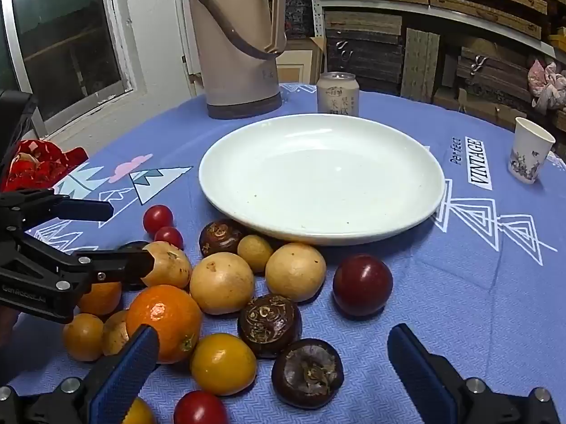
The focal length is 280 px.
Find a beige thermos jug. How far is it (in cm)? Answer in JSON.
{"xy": [238, 43], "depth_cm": 36.9}
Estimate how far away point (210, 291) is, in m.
0.17
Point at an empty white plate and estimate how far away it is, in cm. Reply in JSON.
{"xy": [322, 178], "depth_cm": 29.1}
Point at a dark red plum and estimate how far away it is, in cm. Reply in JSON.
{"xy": [362, 285], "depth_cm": 16.3}
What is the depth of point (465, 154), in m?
0.33
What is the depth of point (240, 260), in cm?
18.9
